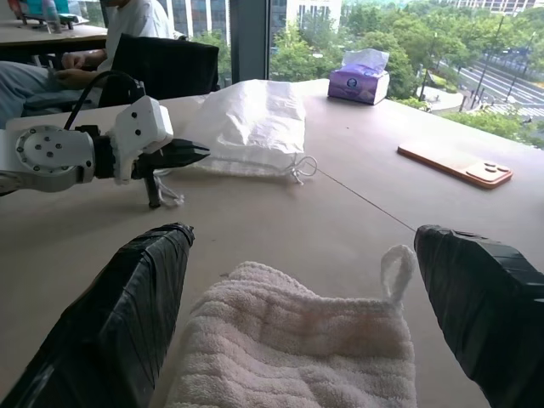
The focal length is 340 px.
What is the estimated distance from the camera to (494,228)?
0.350m

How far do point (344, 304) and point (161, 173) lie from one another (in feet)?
1.047

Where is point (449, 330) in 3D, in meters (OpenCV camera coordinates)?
(0.045, 0.030, 0.082)

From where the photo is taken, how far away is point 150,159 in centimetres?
35.4

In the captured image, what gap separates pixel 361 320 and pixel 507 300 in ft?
0.496

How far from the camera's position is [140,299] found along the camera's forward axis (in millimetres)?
67

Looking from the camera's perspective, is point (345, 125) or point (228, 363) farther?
point (345, 125)

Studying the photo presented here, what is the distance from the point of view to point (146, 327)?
70 mm

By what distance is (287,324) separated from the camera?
0.687 ft

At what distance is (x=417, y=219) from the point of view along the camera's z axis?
14.36 inches

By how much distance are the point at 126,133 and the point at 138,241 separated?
0.881ft

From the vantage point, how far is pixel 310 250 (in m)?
0.323

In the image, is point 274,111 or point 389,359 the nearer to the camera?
point 389,359

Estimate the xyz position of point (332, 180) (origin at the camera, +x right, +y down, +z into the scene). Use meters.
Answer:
(0.088, -0.036, 0.437)

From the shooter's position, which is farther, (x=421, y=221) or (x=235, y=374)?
(x=421, y=221)

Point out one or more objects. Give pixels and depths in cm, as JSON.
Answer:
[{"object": "off-white ribbed towel", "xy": [297, 344], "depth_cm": 20.4}]

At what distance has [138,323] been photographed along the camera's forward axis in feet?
0.217

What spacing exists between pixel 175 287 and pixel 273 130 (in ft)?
1.407
